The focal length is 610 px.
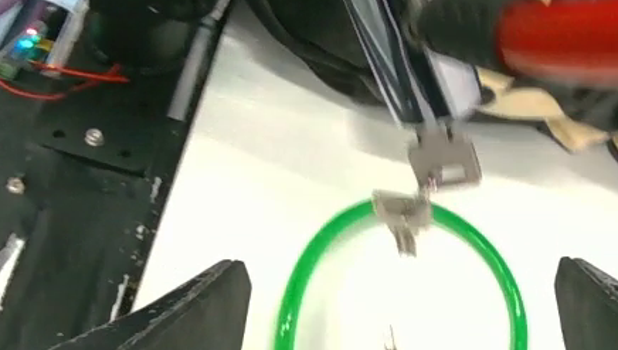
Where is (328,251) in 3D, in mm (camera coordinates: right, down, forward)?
(15, 55, 437)

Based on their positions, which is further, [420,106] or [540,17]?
[420,106]

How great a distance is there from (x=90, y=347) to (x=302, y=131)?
0.387 metres

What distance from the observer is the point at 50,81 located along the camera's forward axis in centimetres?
42.7

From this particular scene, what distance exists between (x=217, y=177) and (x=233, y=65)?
0.316 ft

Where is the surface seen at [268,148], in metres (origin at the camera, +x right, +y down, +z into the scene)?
(-0.027, -0.019, 0.462)

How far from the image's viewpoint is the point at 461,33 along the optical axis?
115 mm

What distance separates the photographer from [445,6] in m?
0.122

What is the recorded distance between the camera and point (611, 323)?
0.100m

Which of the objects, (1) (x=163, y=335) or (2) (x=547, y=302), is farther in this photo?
(2) (x=547, y=302)

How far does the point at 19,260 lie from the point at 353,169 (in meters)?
0.228

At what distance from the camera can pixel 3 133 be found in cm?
40.6

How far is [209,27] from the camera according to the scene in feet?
1.621

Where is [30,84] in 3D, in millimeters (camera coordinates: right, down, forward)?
(-173, -57, 423)

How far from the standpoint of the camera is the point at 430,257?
46.0cm

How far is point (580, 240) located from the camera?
0.513 meters

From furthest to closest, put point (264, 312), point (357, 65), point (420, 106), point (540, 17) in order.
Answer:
point (357, 65) → point (264, 312) → point (420, 106) → point (540, 17)

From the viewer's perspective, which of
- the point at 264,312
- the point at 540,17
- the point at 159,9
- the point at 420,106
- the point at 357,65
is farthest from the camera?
the point at 357,65

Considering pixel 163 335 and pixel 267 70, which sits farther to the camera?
pixel 267 70

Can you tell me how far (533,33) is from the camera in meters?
0.095

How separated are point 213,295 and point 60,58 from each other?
356mm

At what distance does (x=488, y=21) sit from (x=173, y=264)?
1.080 feet

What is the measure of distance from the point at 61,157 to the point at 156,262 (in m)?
0.088
